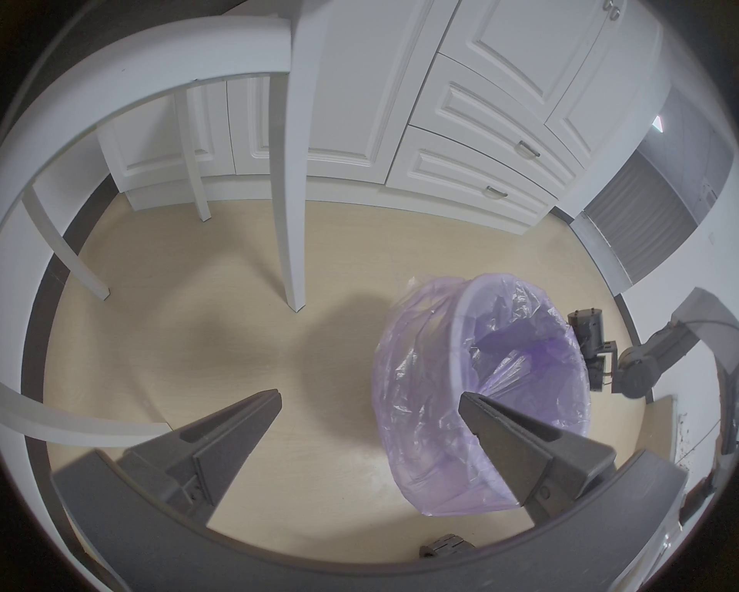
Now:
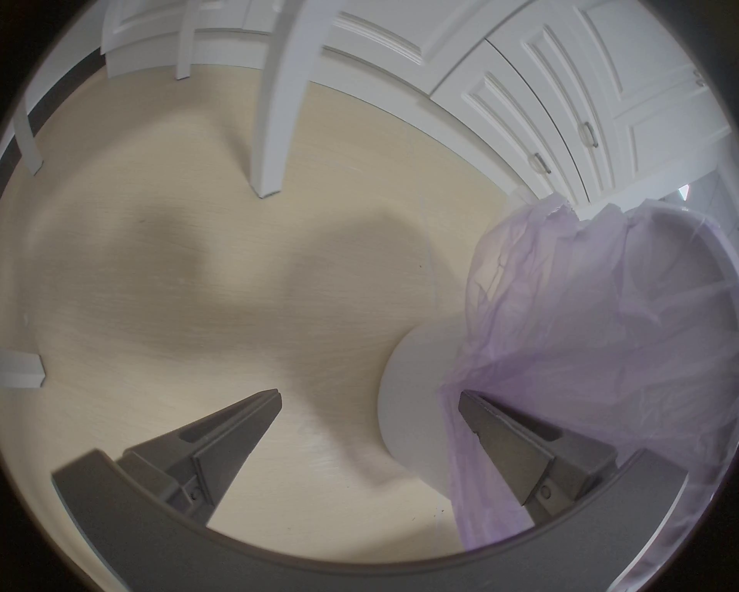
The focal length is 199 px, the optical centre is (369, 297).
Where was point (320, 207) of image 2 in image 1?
[330, 308]
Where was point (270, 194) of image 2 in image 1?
[301, 308]
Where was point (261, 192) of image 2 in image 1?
[296, 308]
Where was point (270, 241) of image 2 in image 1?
[308, 336]
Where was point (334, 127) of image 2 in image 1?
[325, 241]
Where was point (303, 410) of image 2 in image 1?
[342, 422]
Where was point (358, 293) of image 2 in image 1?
[362, 354]
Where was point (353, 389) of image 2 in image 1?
[368, 407]
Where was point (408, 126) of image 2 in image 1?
[378, 209]
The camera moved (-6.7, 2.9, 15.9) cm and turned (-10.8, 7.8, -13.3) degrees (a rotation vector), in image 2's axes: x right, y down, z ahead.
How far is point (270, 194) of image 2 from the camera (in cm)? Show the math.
In image 1: (301, 308)
Lens distortion: too large to triangulate
Depth by eye ≈ 18.8 cm
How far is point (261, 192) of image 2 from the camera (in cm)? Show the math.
In image 1: (296, 308)
Lens distortion: too large to triangulate
Depth by eye ≈ 17.6 cm
